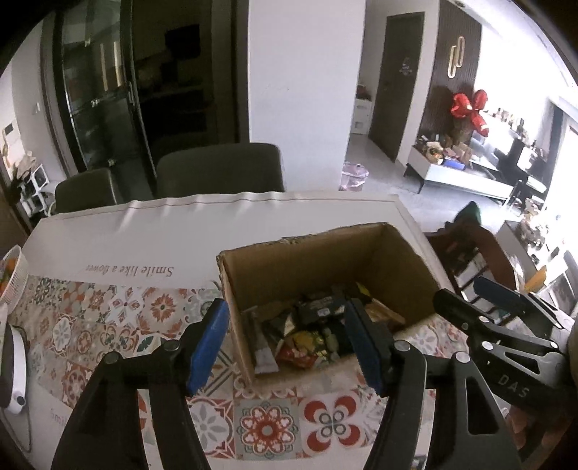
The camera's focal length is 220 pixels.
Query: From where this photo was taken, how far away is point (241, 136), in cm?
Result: 115.0 centimetres
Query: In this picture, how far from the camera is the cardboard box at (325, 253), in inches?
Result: 11.3 inches
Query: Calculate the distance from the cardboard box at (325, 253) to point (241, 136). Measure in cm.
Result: 111.7 centimetres
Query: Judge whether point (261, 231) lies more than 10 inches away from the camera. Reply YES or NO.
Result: YES
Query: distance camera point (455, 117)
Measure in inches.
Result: 61.4 inches
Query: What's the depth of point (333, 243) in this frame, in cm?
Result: 27.8 centimetres
